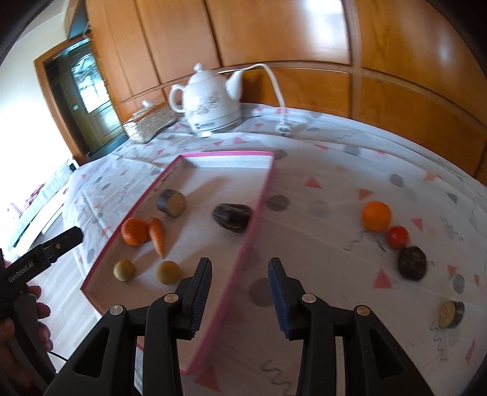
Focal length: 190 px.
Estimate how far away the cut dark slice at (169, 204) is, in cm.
25.8
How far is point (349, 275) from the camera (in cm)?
16.1
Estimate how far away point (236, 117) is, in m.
0.45
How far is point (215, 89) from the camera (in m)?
0.37
